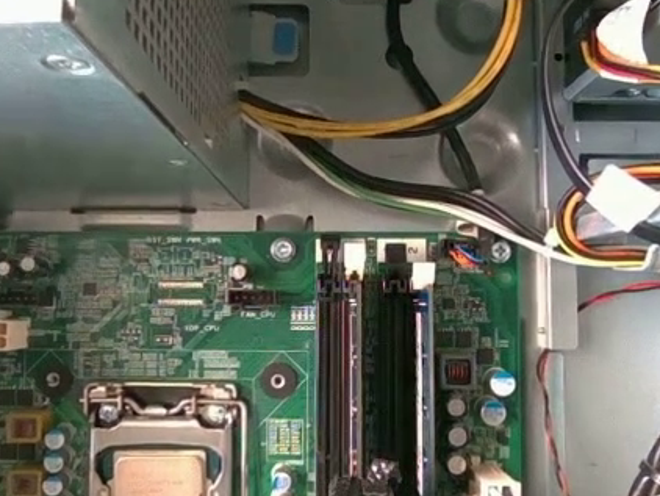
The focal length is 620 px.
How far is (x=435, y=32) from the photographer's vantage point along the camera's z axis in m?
0.225

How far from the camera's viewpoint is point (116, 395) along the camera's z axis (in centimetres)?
20.1

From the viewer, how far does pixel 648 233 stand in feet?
0.482

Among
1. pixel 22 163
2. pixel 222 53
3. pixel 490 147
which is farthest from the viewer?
pixel 490 147

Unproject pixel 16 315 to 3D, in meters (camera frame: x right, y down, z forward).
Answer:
(-0.105, 0.023, 0.205)

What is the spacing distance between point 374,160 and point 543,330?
3.26 inches

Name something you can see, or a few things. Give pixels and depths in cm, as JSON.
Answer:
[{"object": "motherboard", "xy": [154, 345], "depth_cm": 20.5}, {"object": "bare processor socket", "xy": [157, 490], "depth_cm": 19.6}]

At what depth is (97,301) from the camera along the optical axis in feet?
0.676

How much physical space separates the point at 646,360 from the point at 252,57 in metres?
0.177

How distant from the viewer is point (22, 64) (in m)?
0.081

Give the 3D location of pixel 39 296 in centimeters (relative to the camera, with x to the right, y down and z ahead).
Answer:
(-9.7, 1.6, 20.5)

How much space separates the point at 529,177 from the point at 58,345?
0.171 meters

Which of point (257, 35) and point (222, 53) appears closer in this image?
point (222, 53)

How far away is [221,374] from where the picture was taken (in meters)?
0.204

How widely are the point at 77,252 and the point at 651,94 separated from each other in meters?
0.201

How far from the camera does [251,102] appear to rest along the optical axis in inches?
7.76

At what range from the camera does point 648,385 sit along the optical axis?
8.64 inches

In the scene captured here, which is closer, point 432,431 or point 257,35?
point 432,431
